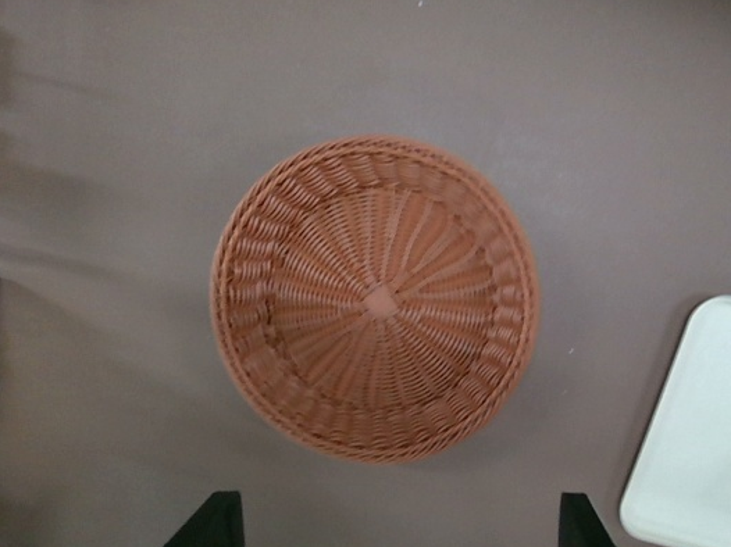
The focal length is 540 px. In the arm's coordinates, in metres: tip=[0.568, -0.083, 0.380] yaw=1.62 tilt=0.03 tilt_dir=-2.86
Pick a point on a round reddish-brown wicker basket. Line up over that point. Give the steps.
Round reddish-brown wicker basket: at (375, 296)
Where the gripper would land: (434, 331)
Gap right in the image ≈ -0.055 m
Gap up in the image ≈ 0.035 m
Image right, in the arm's axes = (cos(yaw), sin(yaw)) = (cos(1.62), sin(1.62)) = (-0.049, 0.999)
Image up, in the arm's axes = (-sin(yaw), cos(yaw)) = (-0.999, -0.049)
Move = gap right × image right + gap up × image up = -0.055 × (-0.049, 0.999) + 0.035 × (-0.999, -0.049) = (-0.032, -0.057) m
Goal = tip + move = (0.568, -0.083) + (-0.032, -0.057) = (0.536, -0.140) m
Distance to move = √((-0.032)² + (-0.057)²) = 0.065 m
Lined up already (within 0.02 m)? 0.065 ≥ 0.02, so no
